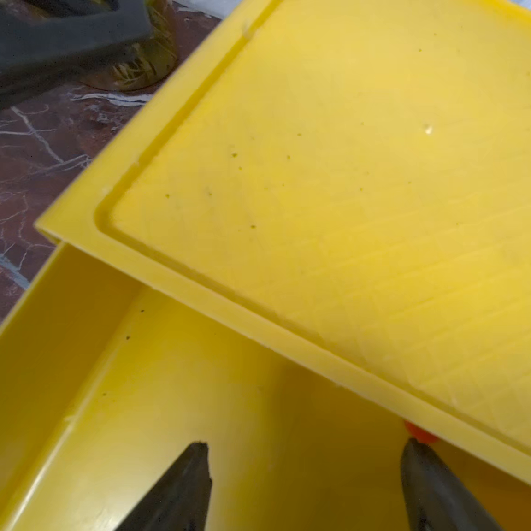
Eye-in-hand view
- How far is the yellow plastic drawer at <372, 185> displaced vertically from the end effector's aim, in the end effector frame?
- Up: 66 millimetres.
- Along the gripper's forward direction, how far do the fingertips have left to the yellow plastic drawer at <372, 185>?
- 51 millimetres.
- Does reaching the yellow plastic drawer at <372, 185> mean moving the hand left or right?
- Right.
